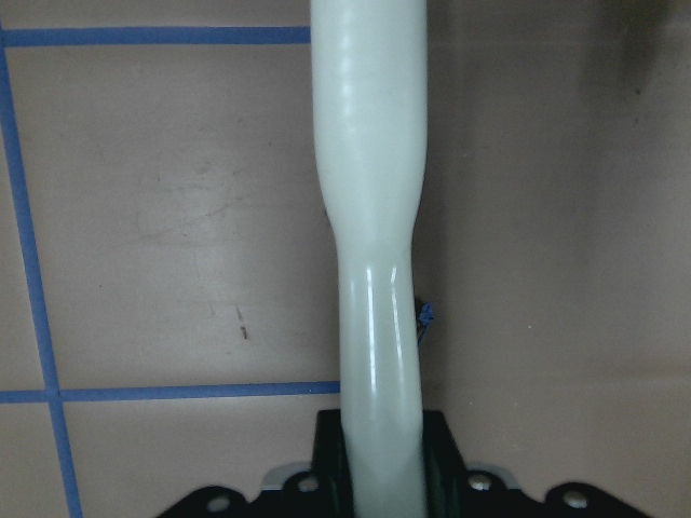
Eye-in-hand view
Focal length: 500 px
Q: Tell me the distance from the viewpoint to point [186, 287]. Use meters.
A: Approx. 0.345 m.
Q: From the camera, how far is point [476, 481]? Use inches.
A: Approx. 4.4 in.
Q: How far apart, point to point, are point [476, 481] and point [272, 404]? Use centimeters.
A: Approx. 27.6 cm.
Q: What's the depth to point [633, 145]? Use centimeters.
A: Approx. 33.3 cm.
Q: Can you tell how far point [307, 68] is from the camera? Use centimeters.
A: Approx. 31.3 cm.
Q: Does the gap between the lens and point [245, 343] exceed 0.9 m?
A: Nope.
